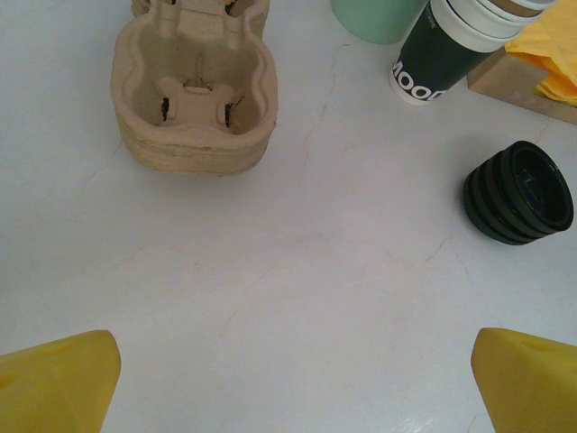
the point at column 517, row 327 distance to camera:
13.0 in
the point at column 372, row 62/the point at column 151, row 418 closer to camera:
the point at column 151, row 418
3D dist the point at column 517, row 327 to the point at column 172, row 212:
13.0 in
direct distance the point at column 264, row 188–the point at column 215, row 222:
2.1 in
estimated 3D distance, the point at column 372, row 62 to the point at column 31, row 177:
13.9 in
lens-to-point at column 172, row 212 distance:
11.2 in
